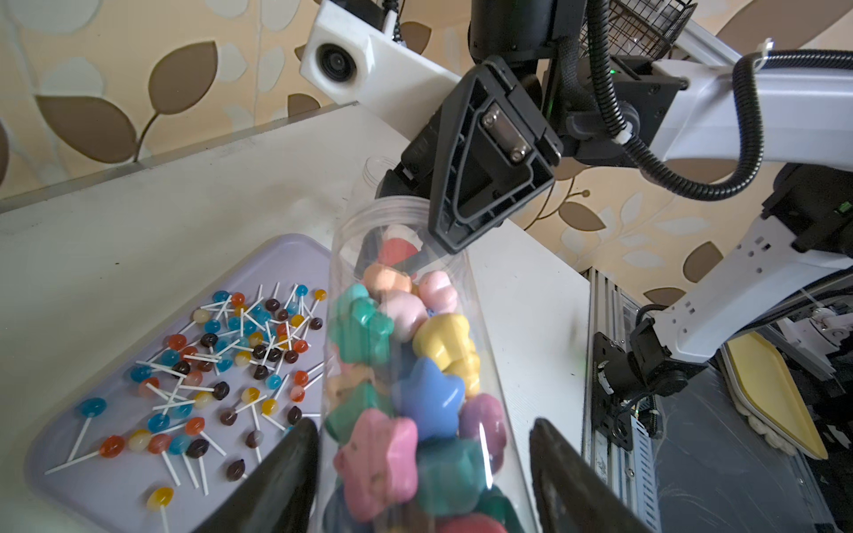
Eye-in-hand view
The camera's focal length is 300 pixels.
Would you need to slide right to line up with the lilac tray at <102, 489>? no
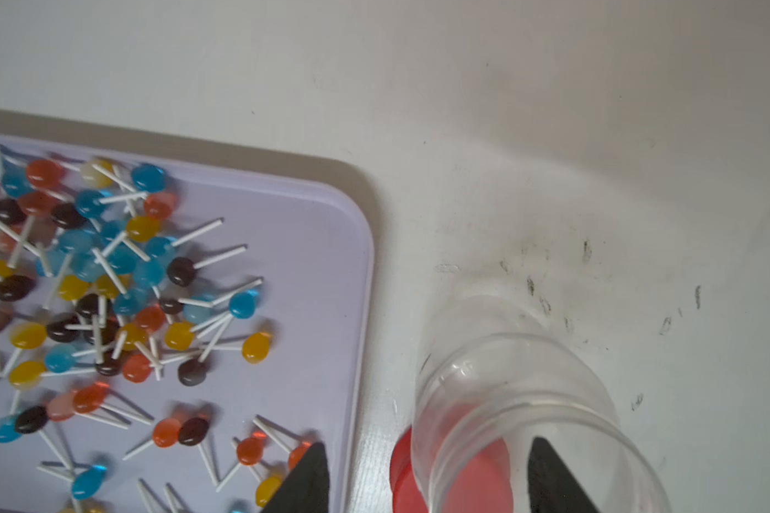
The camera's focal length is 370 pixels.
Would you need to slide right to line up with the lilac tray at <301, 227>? no
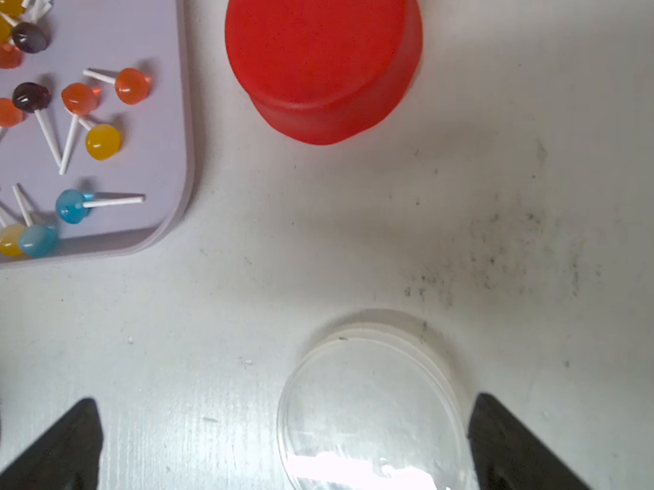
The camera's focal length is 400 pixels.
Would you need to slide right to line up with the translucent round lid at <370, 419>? yes
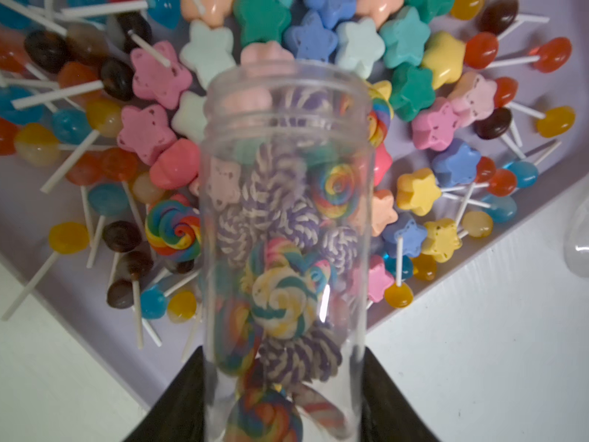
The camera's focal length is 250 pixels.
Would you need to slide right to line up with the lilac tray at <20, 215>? no
